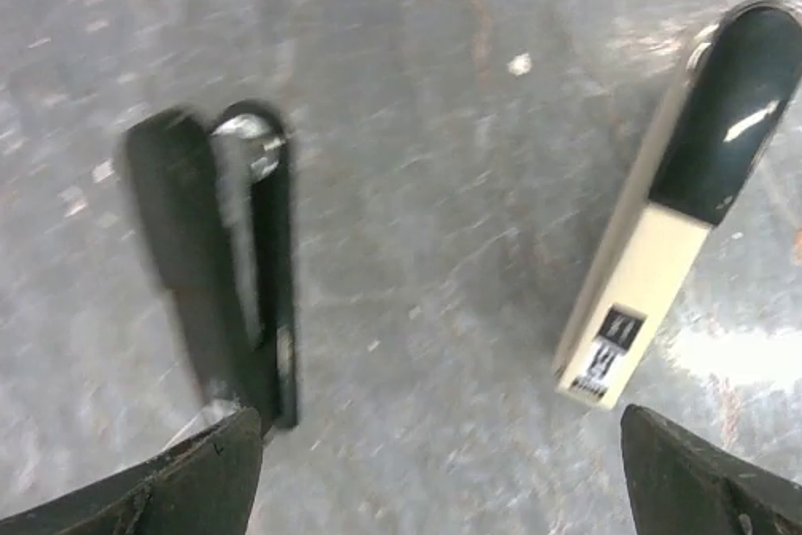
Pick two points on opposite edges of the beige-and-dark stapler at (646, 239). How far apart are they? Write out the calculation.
True span ~ 14.7 cm
Endpoints: (563, 391), (779, 1)
Span in the image = sqrt((779 - 563)**2 + (391 - 1)**2) = 446 px
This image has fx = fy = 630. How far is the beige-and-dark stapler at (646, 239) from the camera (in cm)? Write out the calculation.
Depth = focal length * true span / span in the image = 630 * 14.7 / 446 = 20.8 cm
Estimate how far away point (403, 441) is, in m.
0.303
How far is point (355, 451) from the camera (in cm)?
31.0
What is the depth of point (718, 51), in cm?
18.1
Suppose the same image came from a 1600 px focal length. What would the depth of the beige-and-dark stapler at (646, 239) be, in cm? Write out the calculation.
Depth = focal length * true span / span in the image = 1600 * 14.7 / 446 = 52.7 cm
